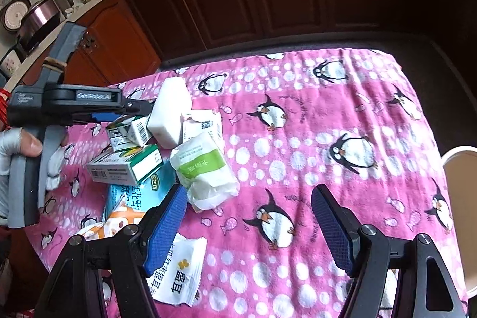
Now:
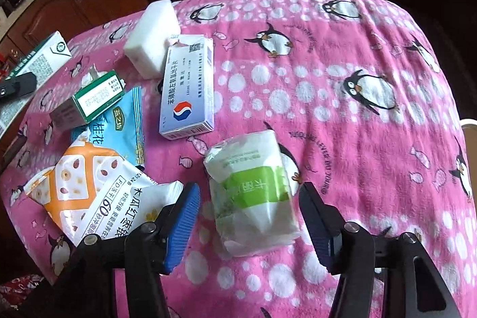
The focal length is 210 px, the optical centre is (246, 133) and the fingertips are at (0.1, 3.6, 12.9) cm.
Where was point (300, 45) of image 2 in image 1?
[293, 116]
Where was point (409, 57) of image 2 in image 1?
[390, 111]
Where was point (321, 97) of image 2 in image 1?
[310, 164]
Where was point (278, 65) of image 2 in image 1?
[276, 137]
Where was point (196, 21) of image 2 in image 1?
[204, 93]
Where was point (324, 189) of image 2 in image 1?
[312, 238]
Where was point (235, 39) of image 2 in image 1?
[239, 113]
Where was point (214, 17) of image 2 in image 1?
[219, 88]
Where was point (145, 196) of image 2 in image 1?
[177, 249]
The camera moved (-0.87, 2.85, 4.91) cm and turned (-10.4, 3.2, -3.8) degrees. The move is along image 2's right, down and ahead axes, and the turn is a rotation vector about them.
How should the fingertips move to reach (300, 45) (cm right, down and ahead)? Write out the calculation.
In image 1: (293, 116)
Lens distortion: too large to triangulate
Depth ≈ 19.8 cm
Right of the camera ≈ 5.6 cm
Down from the camera ≈ -9.2 cm
From the fingertips = (right, down, depth) − fingertips = (5.6, -9.2, 19.8) − (0.1, 3.6, 12.9) = (5.5, -12.8, 6.9) cm
Would the fingertips close on that exact spot? no
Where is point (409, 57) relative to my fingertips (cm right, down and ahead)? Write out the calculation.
In image 1: (390, 111)
Lens distortion: too large to triangulate
Depth ≈ 16.4 cm
Right of the camera ≈ 17.7 cm
Down from the camera ≈ -8.3 cm
From the fingertips = (right, down, depth) − fingertips = (17.7, -8.3, 16.4) − (0.1, 3.6, 12.9) = (17.6, -11.9, 3.5) cm
Would the fingertips close on that exact spot? no
